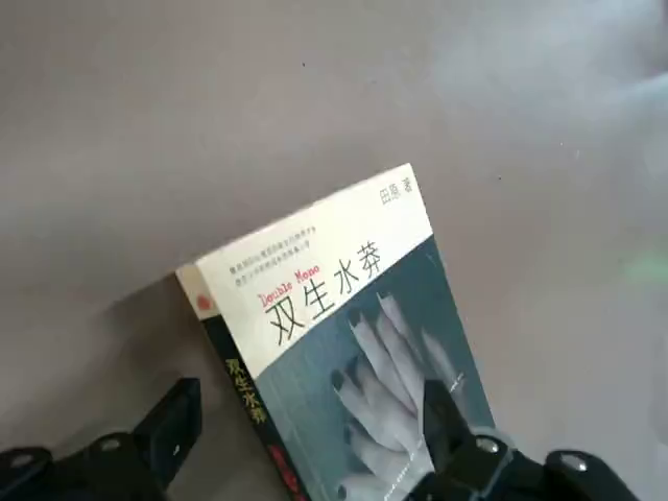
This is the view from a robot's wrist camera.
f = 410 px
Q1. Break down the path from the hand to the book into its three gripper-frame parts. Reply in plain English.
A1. The gripper-frame move from the fingertips to the book is 0.3 centimeters right, 2.1 centimeters up and 3.6 centimeters forward.

